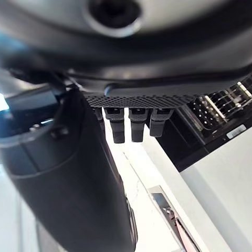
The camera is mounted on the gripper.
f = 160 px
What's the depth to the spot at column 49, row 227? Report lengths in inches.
2.5 inches
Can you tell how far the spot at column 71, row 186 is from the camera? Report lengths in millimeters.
56 millimeters
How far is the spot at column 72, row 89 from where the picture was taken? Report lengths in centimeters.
5.7 centimeters
